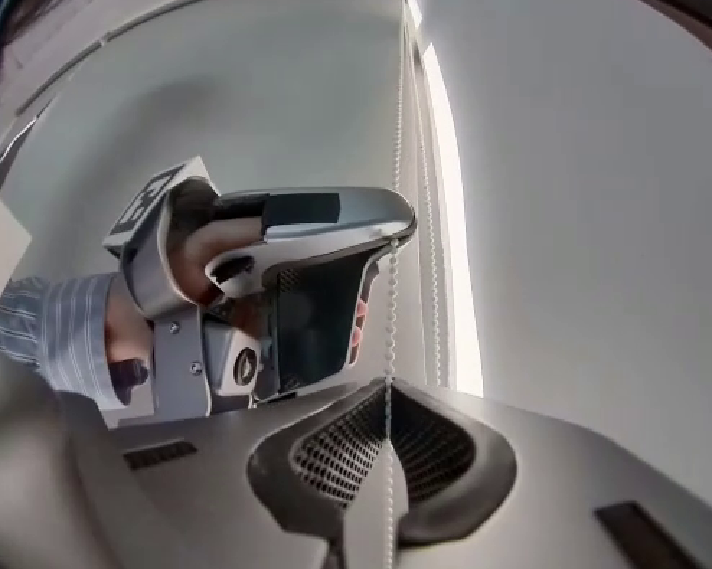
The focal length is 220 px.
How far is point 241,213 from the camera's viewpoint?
119mm

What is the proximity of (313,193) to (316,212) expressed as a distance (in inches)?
0.48

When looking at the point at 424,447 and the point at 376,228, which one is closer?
the point at 424,447

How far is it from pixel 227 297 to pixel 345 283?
0.08 metres

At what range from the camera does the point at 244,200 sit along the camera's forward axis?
117 mm

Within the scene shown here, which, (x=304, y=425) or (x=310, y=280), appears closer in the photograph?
(x=304, y=425)

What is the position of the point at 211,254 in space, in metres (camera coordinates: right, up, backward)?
(-0.085, 0.016, -0.118)

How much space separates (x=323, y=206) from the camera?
11.3cm

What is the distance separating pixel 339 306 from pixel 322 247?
0.122 feet

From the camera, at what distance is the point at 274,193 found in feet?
0.37

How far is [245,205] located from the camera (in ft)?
0.38

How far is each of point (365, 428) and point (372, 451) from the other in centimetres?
1.5

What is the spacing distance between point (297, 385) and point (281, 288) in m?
0.06

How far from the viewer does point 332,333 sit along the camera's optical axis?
0.13 metres

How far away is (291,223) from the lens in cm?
11.0

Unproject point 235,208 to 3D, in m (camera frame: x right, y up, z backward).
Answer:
(-0.072, 0.043, -0.118)

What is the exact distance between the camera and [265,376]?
130 mm

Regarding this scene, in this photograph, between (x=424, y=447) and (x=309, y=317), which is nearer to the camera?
(x=424, y=447)

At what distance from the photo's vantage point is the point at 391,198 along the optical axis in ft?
0.39

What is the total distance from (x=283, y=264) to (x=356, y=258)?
0.04m

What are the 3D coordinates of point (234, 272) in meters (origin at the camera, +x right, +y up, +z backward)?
(-0.070, 0.006, -0.119)
